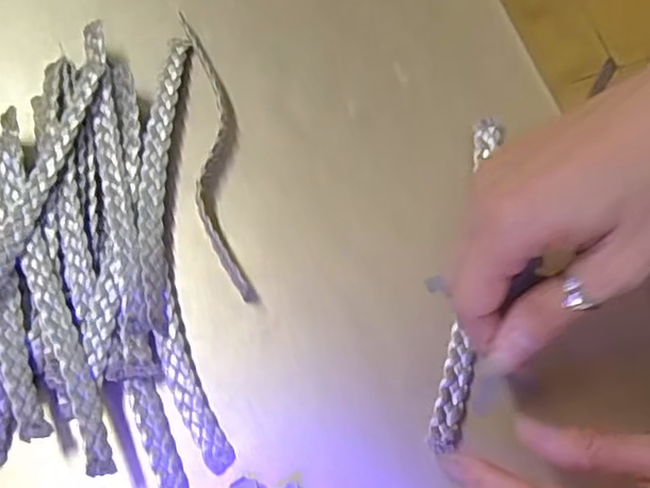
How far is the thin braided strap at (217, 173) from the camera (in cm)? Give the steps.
Opposite edges: (179, 13), (257, 303)
Actual size ≈ 15.3 cm
Size in pixels = √((257 - 179)² + (303 - 13)²) = 300 px
Focal length ≈ 690 px
Depth = focal length × actual size / size in pixels = 690 × 15.3 / 300 = 35.2 cm
